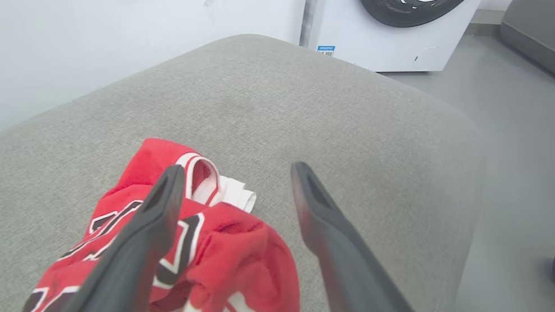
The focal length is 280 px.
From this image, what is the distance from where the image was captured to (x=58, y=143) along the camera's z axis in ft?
0.953

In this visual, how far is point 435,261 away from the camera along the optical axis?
257 mm

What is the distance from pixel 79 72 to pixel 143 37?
0.160m

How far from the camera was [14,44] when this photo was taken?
0.399m

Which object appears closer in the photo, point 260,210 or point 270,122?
point 260,210

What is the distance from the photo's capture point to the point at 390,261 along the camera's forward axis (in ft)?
0.822

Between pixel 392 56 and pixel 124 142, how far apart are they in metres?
1.324

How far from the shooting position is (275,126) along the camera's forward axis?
346 mm

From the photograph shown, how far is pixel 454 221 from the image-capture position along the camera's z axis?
0.949ft

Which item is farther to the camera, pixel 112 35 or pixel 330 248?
pixel 112 35

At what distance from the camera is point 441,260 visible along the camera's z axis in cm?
25.9

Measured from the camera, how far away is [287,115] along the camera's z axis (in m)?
0.366

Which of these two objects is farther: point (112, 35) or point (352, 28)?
point (352, 28)

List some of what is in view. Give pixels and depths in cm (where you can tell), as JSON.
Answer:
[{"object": "washing machine", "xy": [397, 14], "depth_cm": 111.9}, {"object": "small blue sticker", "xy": [325, 49]}]

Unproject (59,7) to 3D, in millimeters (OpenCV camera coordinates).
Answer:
(-383, -264, 430)

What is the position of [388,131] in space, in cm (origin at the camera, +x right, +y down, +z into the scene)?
(14.6, -3.2, 37.5)

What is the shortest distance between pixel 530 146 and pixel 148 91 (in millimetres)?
1221

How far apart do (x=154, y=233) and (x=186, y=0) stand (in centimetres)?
71.3
